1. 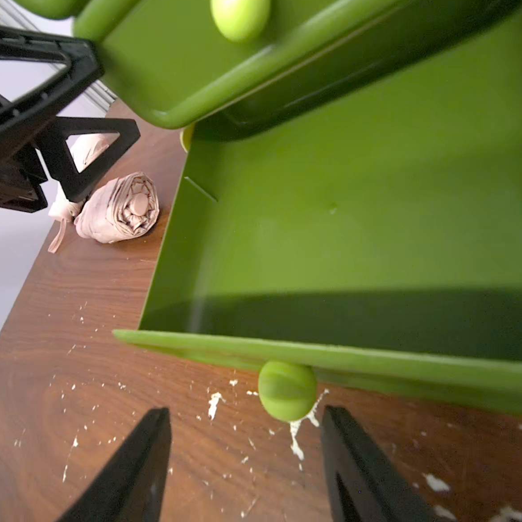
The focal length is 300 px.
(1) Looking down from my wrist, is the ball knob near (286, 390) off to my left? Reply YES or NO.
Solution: NO.
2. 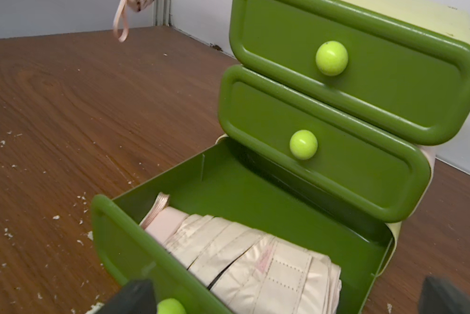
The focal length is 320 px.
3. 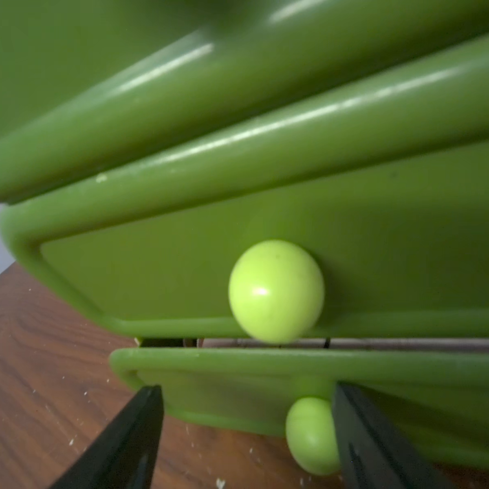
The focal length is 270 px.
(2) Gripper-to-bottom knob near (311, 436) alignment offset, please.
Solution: 2.6 cm right, 0.8 cm down.
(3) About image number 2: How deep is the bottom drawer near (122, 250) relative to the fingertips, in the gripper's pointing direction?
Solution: 10.9 cm.
